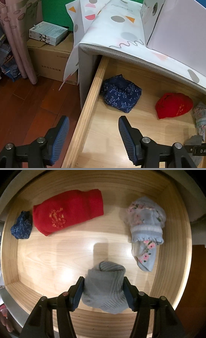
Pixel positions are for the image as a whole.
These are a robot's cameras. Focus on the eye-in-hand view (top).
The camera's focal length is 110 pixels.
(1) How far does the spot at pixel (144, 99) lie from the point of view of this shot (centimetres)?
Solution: It's roughly 28.0 centimetres from the lens.
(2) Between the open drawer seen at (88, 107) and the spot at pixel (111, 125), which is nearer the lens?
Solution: The closer one is the open drawer seen at (88, 107).
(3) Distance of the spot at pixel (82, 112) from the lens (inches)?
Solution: 6.5 inches, roughly.
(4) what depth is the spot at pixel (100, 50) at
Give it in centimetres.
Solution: Close to 15.8 centimetres.
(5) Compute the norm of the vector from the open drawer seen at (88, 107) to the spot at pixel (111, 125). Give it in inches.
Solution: 3.6 inches or so.
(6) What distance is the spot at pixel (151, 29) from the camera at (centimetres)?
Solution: Roughly 15.7 centimetres from the viewpoint.
